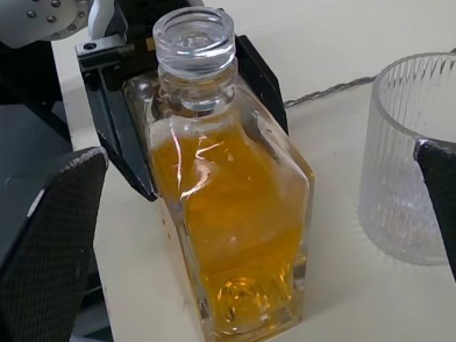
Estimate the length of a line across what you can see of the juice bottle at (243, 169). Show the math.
Real size ≈ 5.3 cm
Edge pixels: (161, 196), (298, 152)
Size in pixels = √((298 − 161)² + (196 − 152)²) = 144 px
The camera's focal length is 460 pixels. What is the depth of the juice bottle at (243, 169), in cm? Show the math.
Depth = focal length × real size ÷ size in pixels = 460 × 5.3 ÷ 144 = 16.9 cm
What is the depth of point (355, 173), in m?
0.292
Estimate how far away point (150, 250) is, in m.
0.264
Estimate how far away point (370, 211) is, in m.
0.249
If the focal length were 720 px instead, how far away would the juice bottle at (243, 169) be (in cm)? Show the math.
Depth = focal length × real size ÷ size in pixels = 720 × 5.3 ÷ 144 = 26.5 cm
